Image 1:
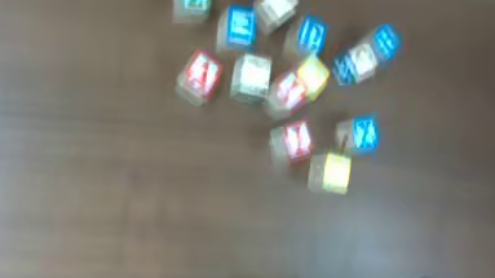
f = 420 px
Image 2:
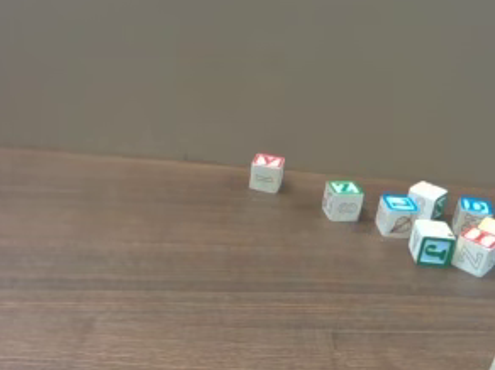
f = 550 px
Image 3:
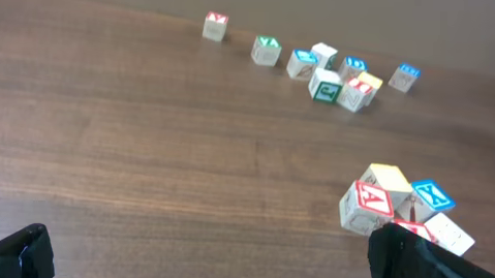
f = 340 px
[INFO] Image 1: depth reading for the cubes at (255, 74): 16.4 inches.
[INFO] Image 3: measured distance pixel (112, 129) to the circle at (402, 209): 10.6 inches.
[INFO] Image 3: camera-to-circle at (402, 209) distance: 12.2 inches.
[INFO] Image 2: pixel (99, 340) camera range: 13.9 inches.
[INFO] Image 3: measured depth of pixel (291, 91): 17.2 inches.
